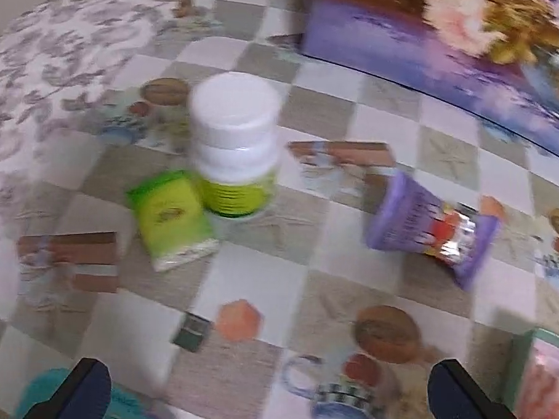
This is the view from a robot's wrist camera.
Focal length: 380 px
> Is the white bottle more than 10 cm in width? Yes or no?
no
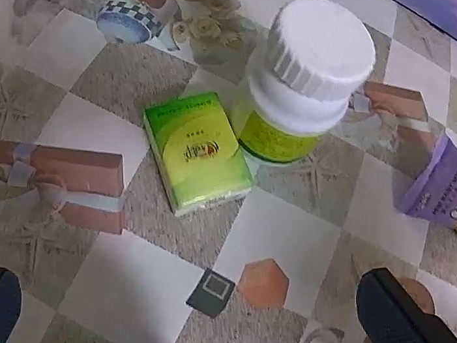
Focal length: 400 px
> Is the green tissue pack more than 3 cm in width? Yes or no?
yes
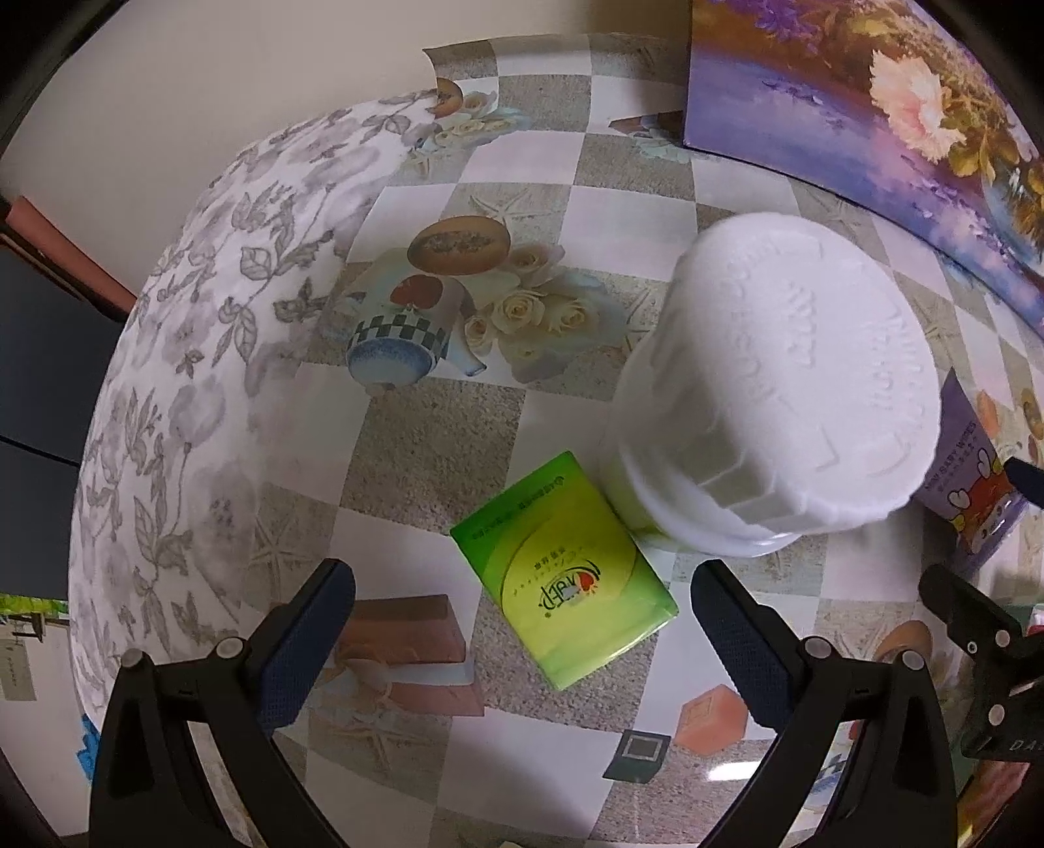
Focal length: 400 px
> Is the green pack at pixel (x=549, y=548) more than 1.8 cm in width? Yes or no?
yes
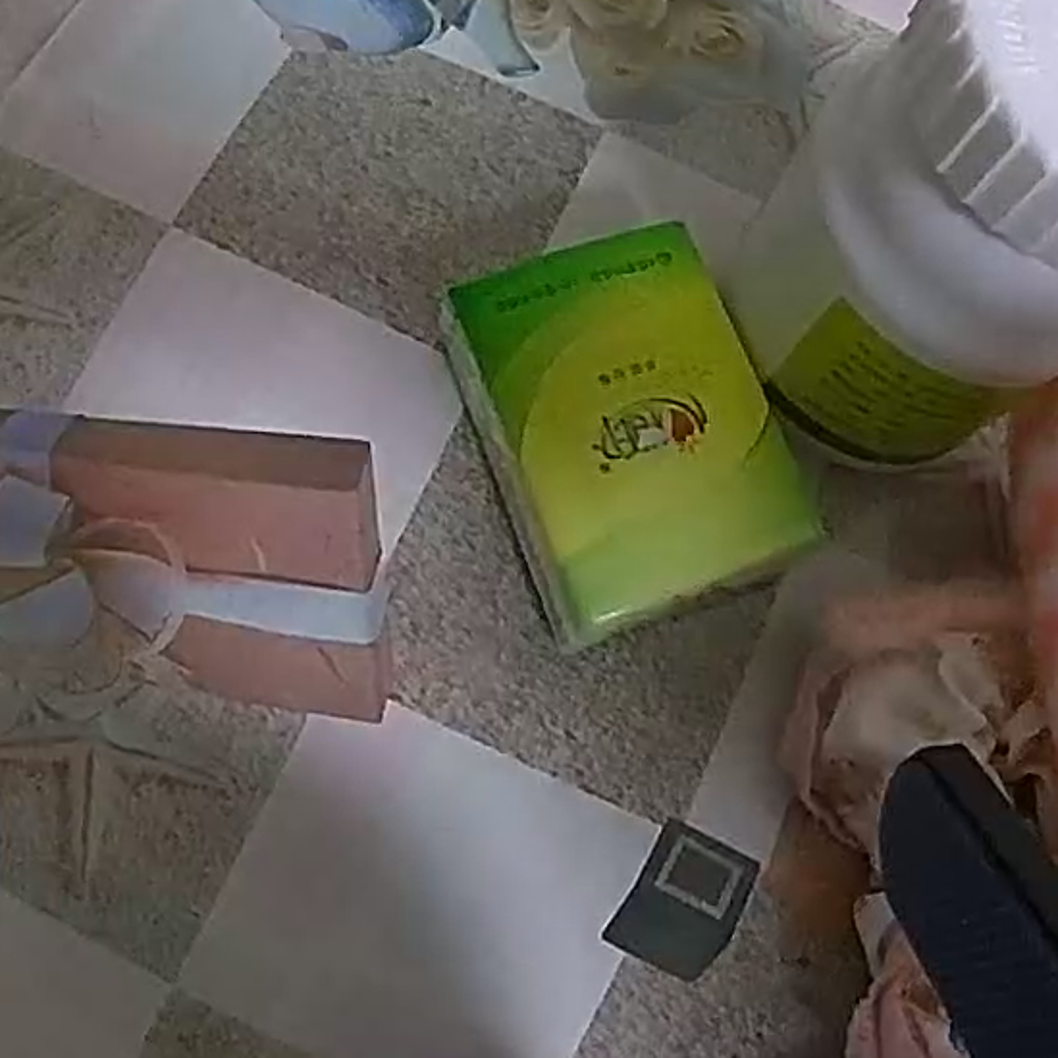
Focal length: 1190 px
> Is the green packet at pixel (x=648, y=476) more than 10 cm in width? Yes or no?
no
